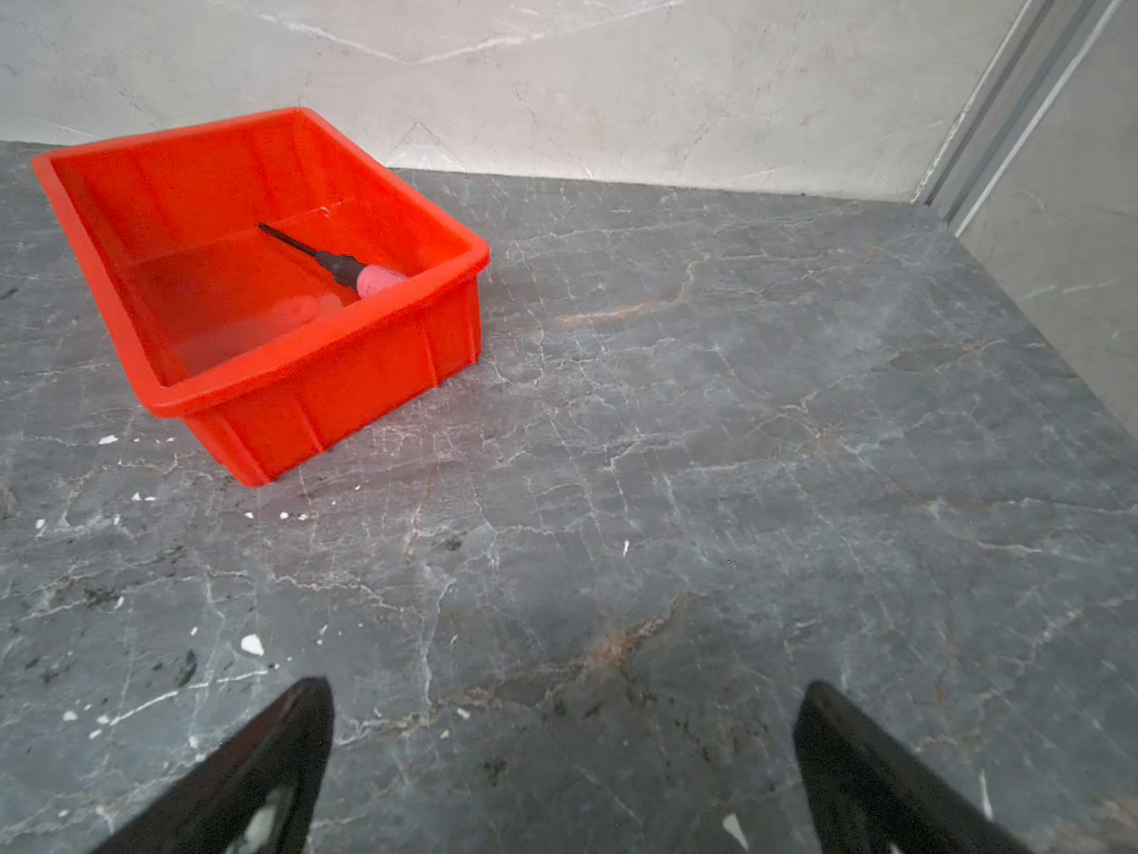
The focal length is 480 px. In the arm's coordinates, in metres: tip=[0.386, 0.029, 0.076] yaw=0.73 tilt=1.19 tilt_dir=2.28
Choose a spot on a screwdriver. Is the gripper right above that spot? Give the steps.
Screwdriver: pixel (337, 264)
Spot straight below the gripper: (557, 759)
Error right in the image ≈ -0.125 m
Error up in the image ≈ 0.210 m
Image right, in the arm's axes = (cos(yaw), sin(yaw)) = (cos(0.73), sin(0.73)) = (0.745, 0.667)
Image up, in the arm's axes = (-sin(yaw), cos(yaw)) = (-0.667, 0.745)
Move = error right * image right + error up * image up = -0.125 * (0.745, 0.667) + 0.210 * (-0.667, 0.745) = (-0.233, 0.073) m
Target = tip + move = (0.386, 0.029) + (-0.233, 0.073) = (0.153, 0.102) m
Distance to move = sqrt((-0.233)^2 + 0.073^2) = 0.244 m
Lined up (within 0.02 m)? 0.244 >= 0.02, so no
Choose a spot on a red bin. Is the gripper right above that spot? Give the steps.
Red bin: pixel (325, 385)
Spot straight below the gripper: (557, 759)
Error right in the image ≈ -0.092 m
Error up in the image ≈ 0.107 m
Image right, in the arm's axes = (cos(yaw), sin(yaw)) = (cos(0.73), sin(0.73)) = (0.745, 0.667)
Image up, in the arm's axes = (-sin(yaw), cos(yaw)) = (-0.667, 0.745)
Move = error right * image right + error up * image up = -0.092 * (0.745, 0.667) + 0.107 * (-0.667, 0.745) = (-0.140, 0.018) m
Target = tip + move = (0.386, 0.029) + (-0.140, 0.018) = (0.246, 0.047) m
Distance to move = sqrt((-0.140)^2 + 0.018^2) = 0.141 m
Lined up (within 0.02 m)? 0.141 >= 0.02, so no
